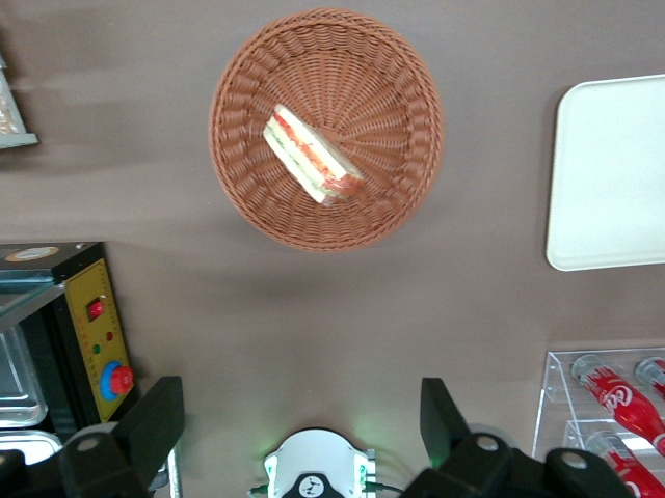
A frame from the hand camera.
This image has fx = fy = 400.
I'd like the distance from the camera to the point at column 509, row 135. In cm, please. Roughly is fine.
That's 55 centimeters.
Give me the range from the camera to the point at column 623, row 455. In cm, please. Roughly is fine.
The camera is 61 centimeters from the point at column 623, row 455.
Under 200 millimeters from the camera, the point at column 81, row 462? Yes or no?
Yes.
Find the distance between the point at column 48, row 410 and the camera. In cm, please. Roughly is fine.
56 centimeters.
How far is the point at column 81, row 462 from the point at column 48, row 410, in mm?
~605 millimeters
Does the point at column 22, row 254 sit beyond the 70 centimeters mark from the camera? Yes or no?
No.
